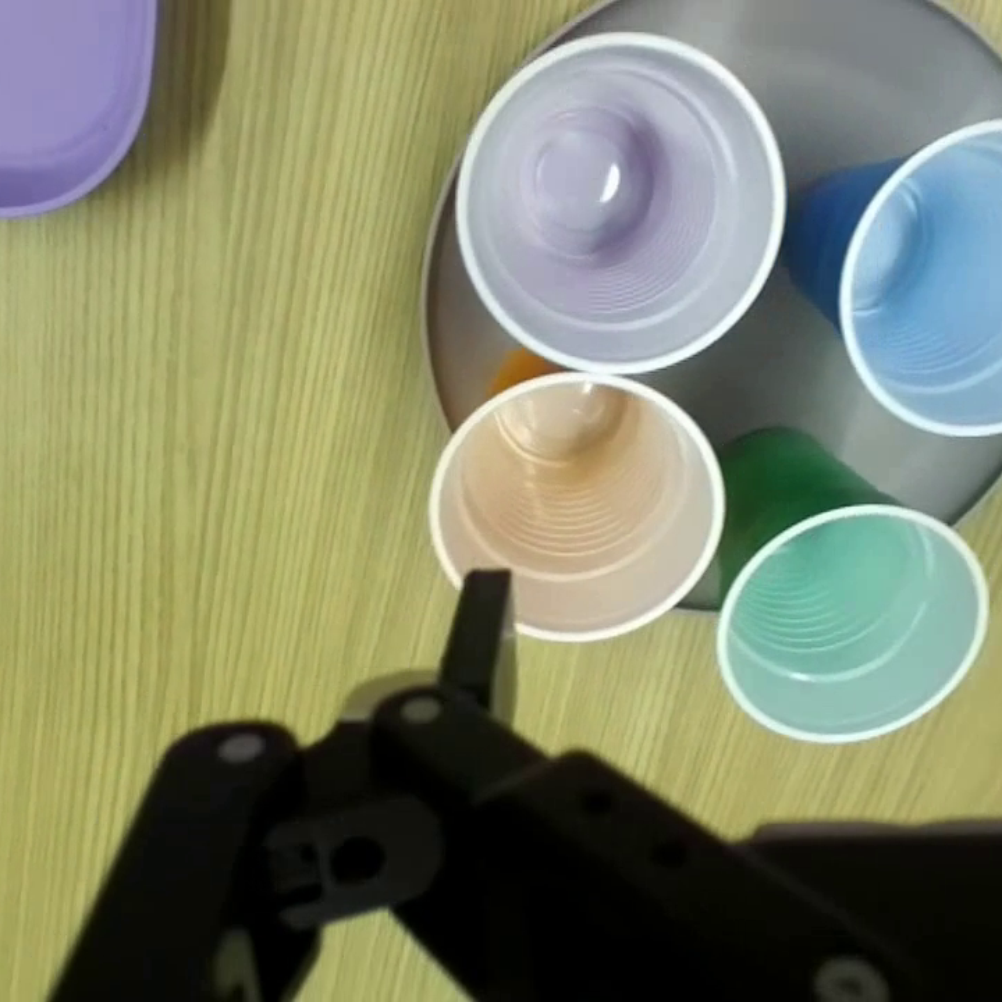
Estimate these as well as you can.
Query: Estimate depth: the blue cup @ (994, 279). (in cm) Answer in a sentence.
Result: In this image, the depth of the blue cup @ (994, 279) is roughly 36.7 cm.
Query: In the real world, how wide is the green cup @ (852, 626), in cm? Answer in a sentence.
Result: To fit around the green cup @ (852, 626), the fingers should spread 8.6 cm.
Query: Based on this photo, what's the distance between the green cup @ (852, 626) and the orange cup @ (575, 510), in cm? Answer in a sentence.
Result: The actual distance between the green cup @ (852, 626) and the orange cup @ (575, 510) is close to 11.6 cm.
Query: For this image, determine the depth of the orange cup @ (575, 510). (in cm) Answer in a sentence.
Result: In camera coordinates, the orange cup @ (575, 510) has a depth of 39.6 cm.
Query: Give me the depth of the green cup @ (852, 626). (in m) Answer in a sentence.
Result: The camera sees the green cup @ (852, 626) at a depth of 0.394 m.
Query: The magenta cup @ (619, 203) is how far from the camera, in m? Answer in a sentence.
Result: Seen from the camera, the magenta cup @ (619, 203) lies at a depth of 0.397 m.
